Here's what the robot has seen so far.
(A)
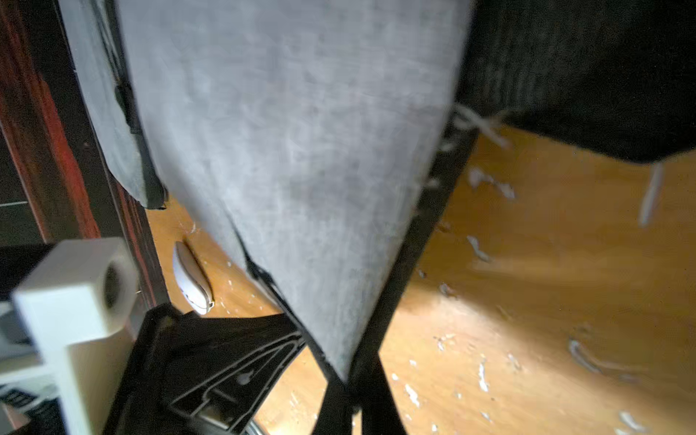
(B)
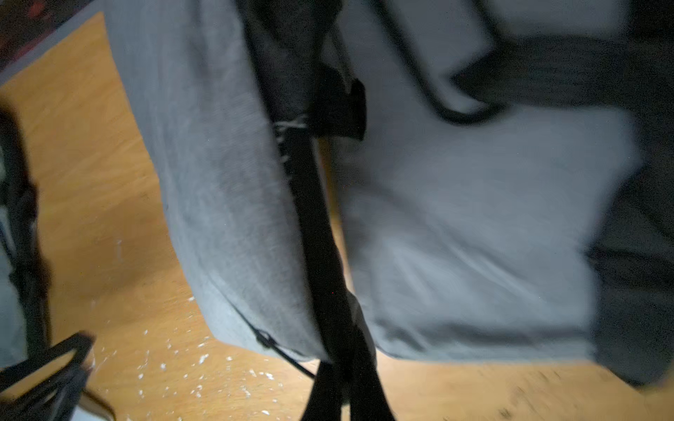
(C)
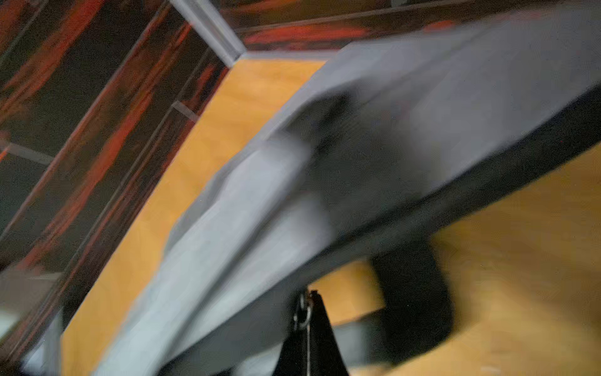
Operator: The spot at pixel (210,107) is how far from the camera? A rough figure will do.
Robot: The camera is 0.50 m from the spot at pixel (210,107).
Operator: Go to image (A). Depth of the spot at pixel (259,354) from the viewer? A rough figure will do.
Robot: Close to 0.15 m.
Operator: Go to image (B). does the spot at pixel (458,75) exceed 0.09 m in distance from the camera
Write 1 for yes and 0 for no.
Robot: 1
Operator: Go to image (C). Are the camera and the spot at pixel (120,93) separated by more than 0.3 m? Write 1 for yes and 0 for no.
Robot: 1
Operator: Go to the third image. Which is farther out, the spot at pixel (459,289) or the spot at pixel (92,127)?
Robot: My answer is the spot at pixel (92,127).
